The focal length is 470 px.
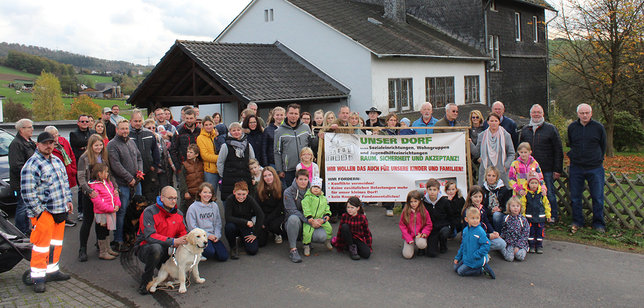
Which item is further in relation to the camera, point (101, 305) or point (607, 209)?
point (607, 209)

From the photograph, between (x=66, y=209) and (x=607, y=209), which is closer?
(x=66, y=209)

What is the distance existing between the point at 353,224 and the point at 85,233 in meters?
4.00

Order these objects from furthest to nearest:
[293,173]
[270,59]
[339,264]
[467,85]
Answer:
[467,85] → [270,59] → [293,173] → [339,264]

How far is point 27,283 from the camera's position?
231 inches

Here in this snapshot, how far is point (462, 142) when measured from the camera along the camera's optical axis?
772cm

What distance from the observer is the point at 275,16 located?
829 inches

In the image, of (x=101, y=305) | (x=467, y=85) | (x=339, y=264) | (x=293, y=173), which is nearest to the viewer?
(x=101, y=305)

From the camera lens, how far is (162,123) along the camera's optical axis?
1124 cm

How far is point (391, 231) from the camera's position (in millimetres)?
8133

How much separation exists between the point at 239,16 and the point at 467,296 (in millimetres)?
19828

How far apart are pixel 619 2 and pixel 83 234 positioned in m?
20.4

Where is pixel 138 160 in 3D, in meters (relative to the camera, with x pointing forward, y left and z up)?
(7.77, 3.06, -0.10)

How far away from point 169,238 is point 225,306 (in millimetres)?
1177

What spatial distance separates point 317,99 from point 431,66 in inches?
271

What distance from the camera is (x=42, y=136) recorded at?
606cm

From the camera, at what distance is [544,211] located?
22.7 ft

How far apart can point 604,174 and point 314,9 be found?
15.4 m

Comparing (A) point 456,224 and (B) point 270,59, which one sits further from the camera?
(B) point 270,59

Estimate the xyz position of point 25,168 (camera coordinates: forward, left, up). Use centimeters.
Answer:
(590, 375, -19)

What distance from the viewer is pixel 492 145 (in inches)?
306

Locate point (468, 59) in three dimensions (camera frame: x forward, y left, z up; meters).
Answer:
(23.45, -7.36, 4.77)

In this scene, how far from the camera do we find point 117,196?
701 cm
